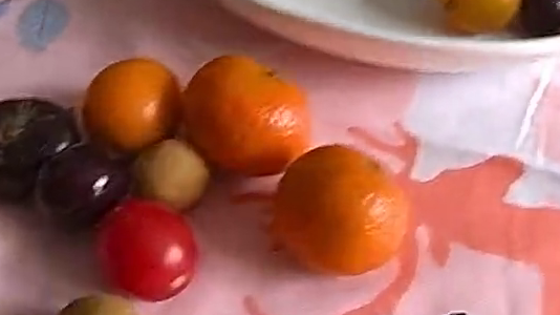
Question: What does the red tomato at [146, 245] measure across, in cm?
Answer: 3.0 cm

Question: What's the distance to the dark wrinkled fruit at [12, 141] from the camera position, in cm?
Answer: 21.7 cm

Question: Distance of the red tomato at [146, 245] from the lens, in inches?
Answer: 7.3 in

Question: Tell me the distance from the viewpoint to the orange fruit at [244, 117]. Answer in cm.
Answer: 20.5 cm

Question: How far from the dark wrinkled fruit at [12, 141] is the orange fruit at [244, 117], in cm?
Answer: 8.1 cm

